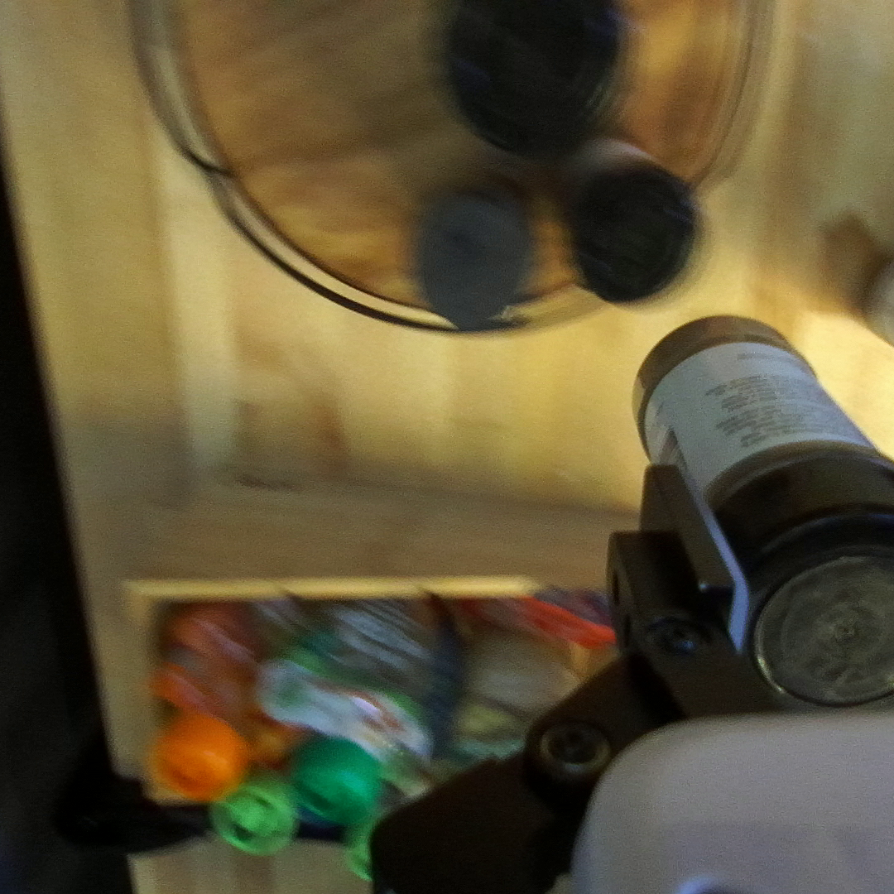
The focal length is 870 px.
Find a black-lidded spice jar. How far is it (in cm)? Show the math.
Location: (630, 203)
Edges: (566, 220), (698, 220)
Size in the image = 698 - 566 = 132 px
Physical size ≈ 4.1 cm
Depth = focal length * physical size / size in the image = 870 * 4.1 / 132 = 27.0 cm
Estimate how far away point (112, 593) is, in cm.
51.6
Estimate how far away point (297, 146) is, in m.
0.375
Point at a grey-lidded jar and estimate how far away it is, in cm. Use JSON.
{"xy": [850, 625], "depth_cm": 14.3}
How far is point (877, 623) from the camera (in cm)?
14.3
